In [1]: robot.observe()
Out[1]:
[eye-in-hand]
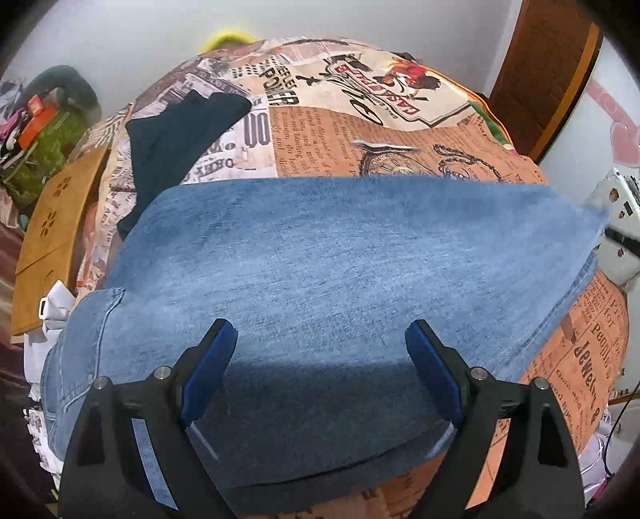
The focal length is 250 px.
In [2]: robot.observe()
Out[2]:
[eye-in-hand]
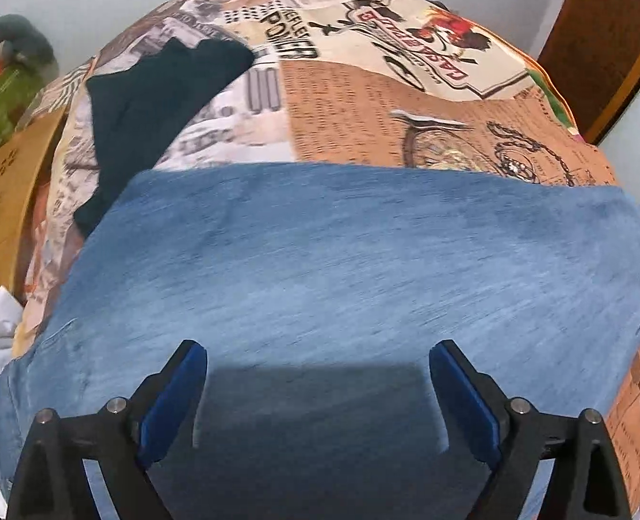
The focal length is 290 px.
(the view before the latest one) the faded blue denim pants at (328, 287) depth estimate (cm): 14.4
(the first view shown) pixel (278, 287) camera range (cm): 14.4
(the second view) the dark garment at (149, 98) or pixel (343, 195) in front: pixel (343, 195)
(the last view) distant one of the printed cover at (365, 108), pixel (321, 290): printed cover at (365, 108)
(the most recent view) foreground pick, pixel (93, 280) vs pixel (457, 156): pixel (93, 280)
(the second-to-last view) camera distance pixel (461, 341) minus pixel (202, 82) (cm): -32.4
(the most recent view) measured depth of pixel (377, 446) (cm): 9.1
